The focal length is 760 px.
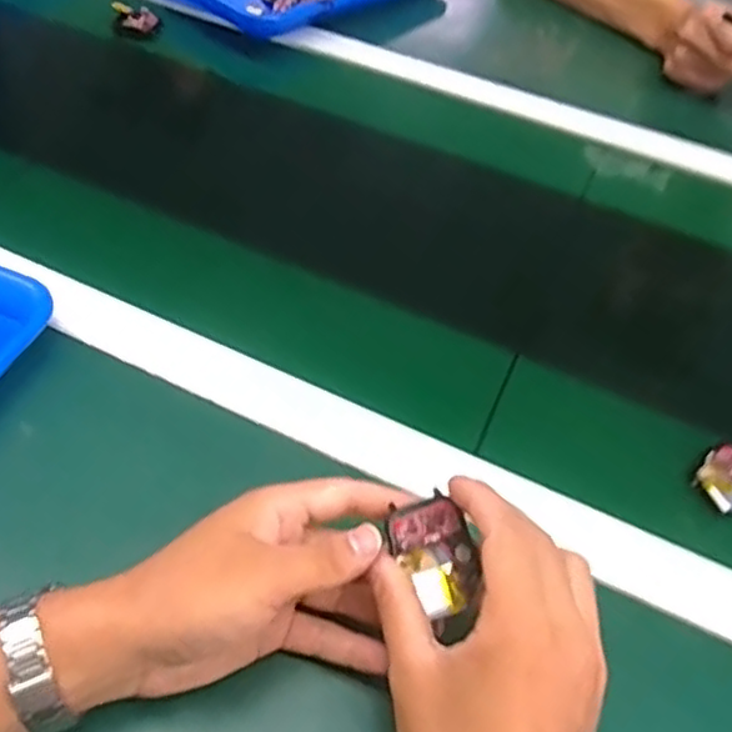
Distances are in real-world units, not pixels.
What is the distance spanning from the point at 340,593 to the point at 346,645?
2.3 cm

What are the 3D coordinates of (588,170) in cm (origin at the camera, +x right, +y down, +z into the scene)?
(30.4, -26.9, 106.1)

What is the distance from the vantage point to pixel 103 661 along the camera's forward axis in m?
0.301

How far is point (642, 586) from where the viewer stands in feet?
1.372

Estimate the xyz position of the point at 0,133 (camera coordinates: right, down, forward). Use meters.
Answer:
(-0.602, -0.384, 1.203)

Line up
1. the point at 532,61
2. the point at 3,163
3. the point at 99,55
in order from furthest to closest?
the point at 99,55 → the point at 532,61 → the point at 3,163

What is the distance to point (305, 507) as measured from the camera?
0.354m

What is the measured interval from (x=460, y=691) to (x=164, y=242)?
417 millimetres

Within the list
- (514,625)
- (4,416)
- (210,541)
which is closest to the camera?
(514,625)

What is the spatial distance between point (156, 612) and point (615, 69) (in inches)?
29.07

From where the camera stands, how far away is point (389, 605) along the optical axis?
1.079ft

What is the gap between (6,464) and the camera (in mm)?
411

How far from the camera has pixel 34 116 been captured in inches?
46.80

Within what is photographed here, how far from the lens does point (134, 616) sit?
303mm

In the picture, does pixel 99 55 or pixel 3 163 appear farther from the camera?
pixel 99 55

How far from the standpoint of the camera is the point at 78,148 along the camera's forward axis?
125.5 cm

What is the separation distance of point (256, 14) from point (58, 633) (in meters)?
0.643

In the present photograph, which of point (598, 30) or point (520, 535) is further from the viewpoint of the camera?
point (598, 30)

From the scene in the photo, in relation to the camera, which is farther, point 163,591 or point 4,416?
point 4,416

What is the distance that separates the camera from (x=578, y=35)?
2.804 ft

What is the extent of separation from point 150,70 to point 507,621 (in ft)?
3.690

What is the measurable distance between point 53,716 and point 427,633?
5.96 inches

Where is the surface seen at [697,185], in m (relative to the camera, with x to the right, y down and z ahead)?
(0.468, -0.258, 1.109)
